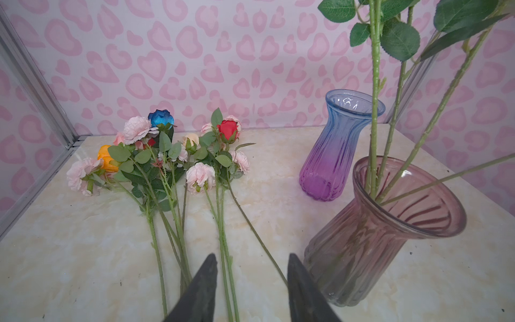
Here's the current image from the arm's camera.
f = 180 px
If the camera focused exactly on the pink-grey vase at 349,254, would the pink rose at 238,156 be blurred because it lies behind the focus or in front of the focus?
Behind the focus.
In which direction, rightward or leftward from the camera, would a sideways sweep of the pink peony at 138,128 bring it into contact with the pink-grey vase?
Rightward.
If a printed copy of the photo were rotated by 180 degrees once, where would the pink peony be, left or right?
Right.
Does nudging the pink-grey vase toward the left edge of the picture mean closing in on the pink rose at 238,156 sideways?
Yes.
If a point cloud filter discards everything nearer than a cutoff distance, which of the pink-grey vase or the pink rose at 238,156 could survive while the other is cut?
The pink rose.
